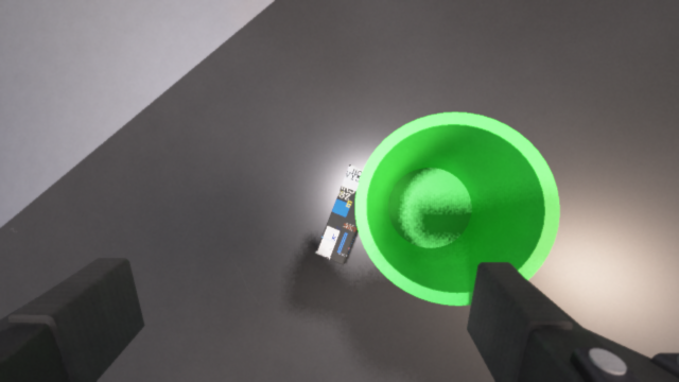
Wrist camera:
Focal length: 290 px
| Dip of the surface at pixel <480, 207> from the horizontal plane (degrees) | 87 |
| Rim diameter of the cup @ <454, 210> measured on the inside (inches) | 2 |
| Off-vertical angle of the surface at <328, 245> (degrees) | 90 |
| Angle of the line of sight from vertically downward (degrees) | 13 |
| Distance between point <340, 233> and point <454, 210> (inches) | 3 |
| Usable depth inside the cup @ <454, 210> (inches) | 4 |
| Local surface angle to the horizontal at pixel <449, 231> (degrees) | 0 |
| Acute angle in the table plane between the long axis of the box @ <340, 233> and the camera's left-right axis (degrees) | 68 |
